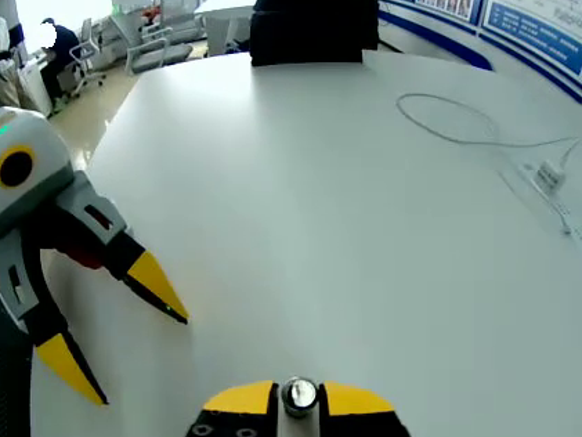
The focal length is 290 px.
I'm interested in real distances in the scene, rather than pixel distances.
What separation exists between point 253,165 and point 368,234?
0.442ft

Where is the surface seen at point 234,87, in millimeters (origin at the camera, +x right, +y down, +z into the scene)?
(-92, -214, 434)

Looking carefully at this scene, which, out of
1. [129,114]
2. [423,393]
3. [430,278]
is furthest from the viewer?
[129,114]

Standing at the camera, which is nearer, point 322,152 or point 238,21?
point 322,152

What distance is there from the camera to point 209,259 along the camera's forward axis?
0.702ft

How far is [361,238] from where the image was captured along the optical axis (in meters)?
0.227

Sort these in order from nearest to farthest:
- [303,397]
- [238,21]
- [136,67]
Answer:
1. [303,397]
2. [238,21]
3. [136,67]

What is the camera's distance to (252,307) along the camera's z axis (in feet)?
0.615

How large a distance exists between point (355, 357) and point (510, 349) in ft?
0.414

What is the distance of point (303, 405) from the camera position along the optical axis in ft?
0.316

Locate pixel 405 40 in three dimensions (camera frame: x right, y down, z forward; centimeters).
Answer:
(137.8, -223.7, 291.1)

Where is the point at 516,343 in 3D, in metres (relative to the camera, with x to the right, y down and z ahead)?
(0.174, 0.092, 0.158)

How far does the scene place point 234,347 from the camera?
168 mm

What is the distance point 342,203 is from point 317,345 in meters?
0.127

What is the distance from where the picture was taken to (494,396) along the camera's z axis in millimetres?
135

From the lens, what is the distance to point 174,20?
2.296 meters

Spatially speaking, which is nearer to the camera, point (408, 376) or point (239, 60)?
point (408, 376)

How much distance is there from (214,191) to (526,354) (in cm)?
30.5

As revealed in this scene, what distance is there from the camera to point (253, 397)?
0.260 ft

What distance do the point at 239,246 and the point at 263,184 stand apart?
2.91 inches

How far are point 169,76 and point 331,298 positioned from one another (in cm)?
54.1

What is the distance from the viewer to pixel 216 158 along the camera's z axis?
0.300m

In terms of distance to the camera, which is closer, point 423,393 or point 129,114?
point 423,393
